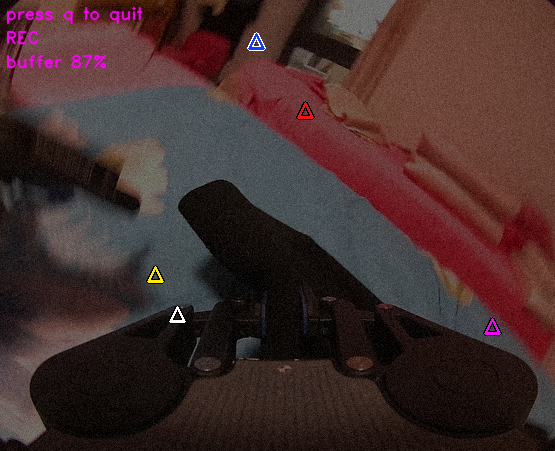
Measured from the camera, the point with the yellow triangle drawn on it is 0.173 m away.
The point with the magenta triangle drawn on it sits 0.271 m from the camera.
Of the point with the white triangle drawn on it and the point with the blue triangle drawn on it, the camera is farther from the point with the blue triangle drawn on it.
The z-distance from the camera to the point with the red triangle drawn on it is 0.881 m.
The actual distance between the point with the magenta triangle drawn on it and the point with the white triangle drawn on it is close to 0.418 m.
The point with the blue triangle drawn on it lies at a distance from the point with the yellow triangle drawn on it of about 2.056 m.
